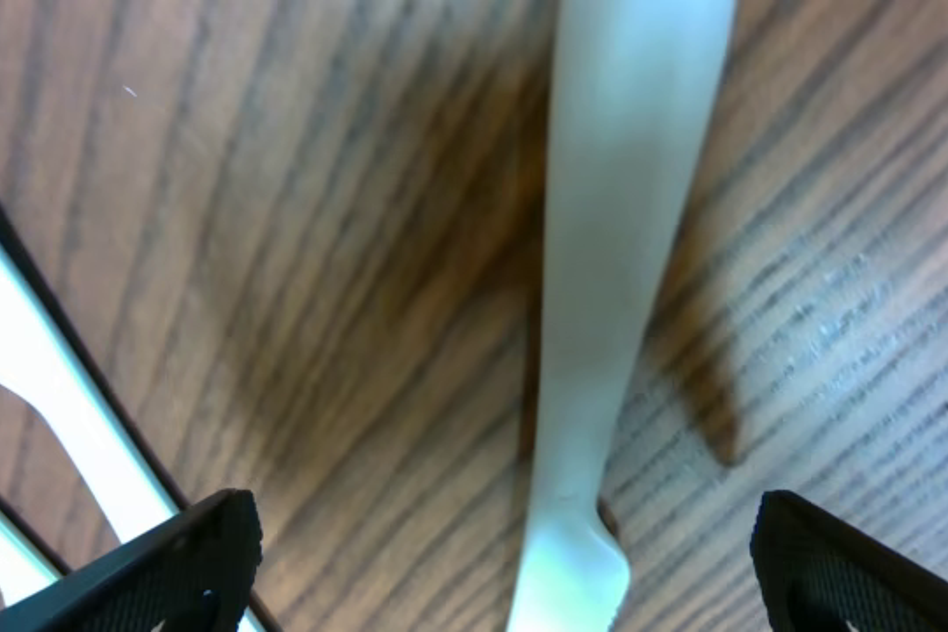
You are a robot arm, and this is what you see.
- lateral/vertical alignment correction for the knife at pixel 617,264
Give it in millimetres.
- right by 19 millimetres; up by 40 millimetres
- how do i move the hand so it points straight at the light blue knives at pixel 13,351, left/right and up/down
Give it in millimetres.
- left by 91 millimetres; up by 21 millimetres
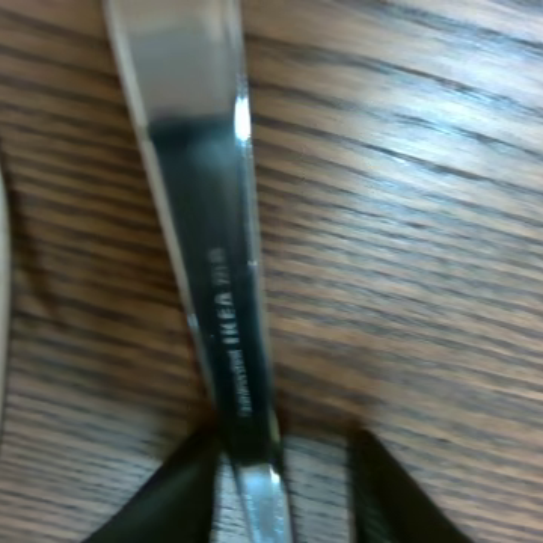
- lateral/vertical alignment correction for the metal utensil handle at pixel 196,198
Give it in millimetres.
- left by 14 millimetres; up by 48 millimetres
